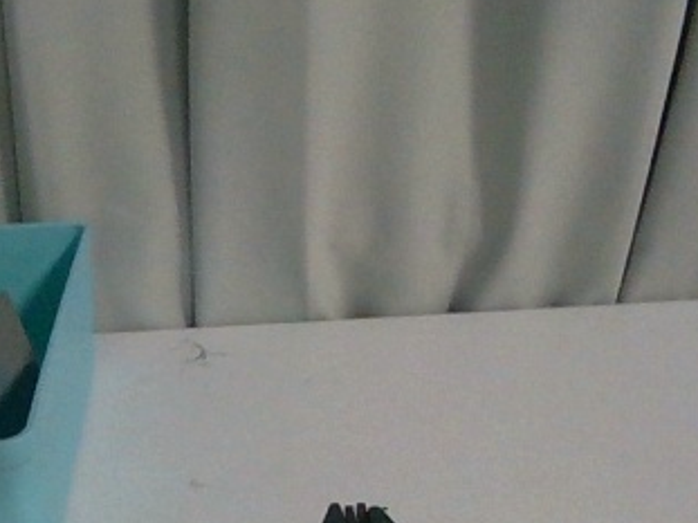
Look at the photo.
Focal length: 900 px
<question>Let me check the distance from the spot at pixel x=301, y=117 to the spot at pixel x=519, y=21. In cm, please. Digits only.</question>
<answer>14.7</answer>
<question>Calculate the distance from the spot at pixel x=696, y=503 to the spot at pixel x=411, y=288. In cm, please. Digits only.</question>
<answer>25.1</answer>
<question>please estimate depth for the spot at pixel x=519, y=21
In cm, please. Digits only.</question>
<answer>58.1</answer>
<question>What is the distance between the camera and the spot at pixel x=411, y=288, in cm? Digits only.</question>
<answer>67.7</answer>
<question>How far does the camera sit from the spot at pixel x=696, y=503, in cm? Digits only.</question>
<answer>50.8</answer>
